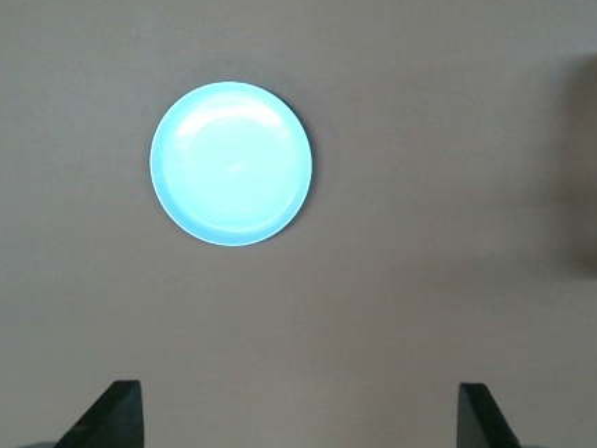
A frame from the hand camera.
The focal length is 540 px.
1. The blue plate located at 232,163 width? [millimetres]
185 millimetres
